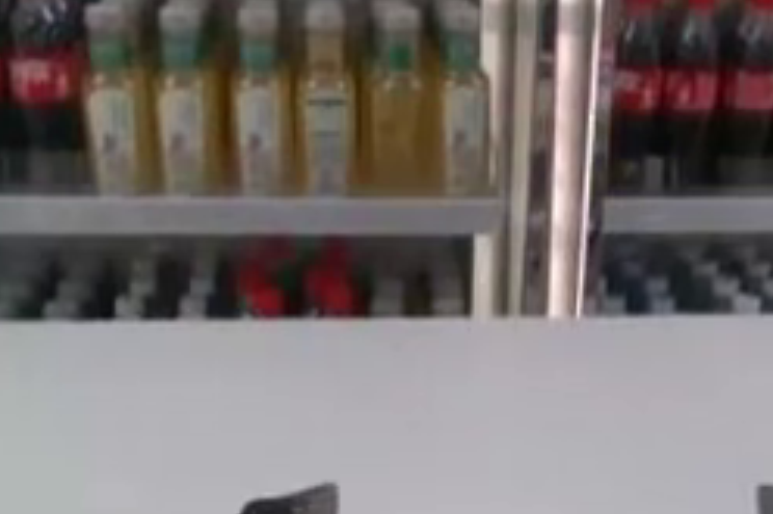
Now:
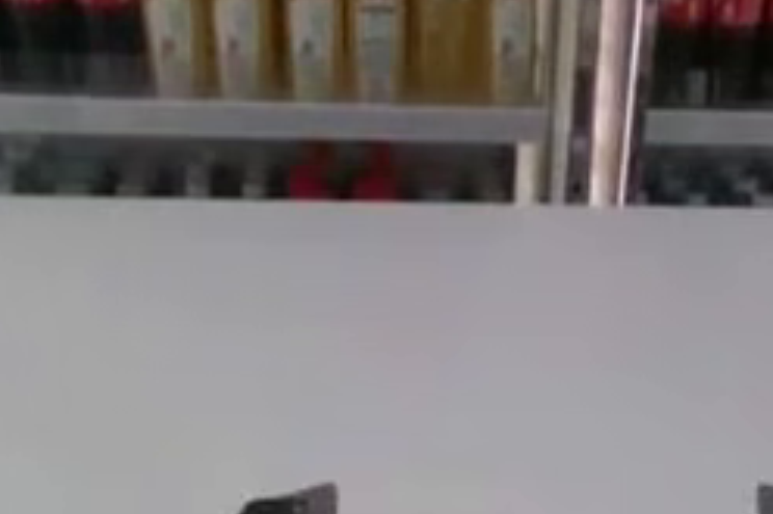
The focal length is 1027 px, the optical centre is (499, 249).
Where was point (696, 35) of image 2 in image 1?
[652, 121]
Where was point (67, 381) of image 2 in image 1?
out of view
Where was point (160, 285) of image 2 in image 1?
[80, 420]
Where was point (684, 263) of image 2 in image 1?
[645, 377]
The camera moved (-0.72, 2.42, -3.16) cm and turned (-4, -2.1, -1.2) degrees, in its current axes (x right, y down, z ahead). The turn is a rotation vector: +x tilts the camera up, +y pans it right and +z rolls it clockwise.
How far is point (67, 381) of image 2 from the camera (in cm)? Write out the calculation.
Same point in image 1: out of view, so can't triangulate
Depth by eye: about 43.0 cm
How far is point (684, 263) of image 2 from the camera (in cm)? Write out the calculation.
Same point in image 1: (645, 377)
Lens distortion: small
Corrected for the turn = (645, 377) rotated by (4, 2.1, 1.2) degrees = (681, 309)
Disparity in y = 309 - 263 = 46 px
Pixels from centre = 309 - 249 = 60 px
Depth = (focal length * move down - pixels from centre * move ahead) / disparity = (1027 * 2.42 - 60 * (-3.16)) / 46 = (2485.34 - (-189.6)) / 46 = 2674.94 / 46 = 58.2 cm
